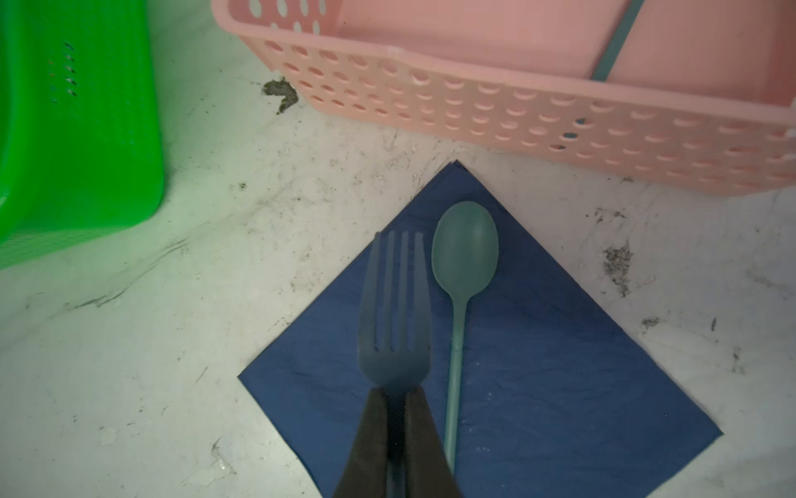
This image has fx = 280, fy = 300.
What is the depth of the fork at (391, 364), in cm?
8.7
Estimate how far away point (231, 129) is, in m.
0.219
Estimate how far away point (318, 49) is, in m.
0.124
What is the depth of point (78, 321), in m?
0.229
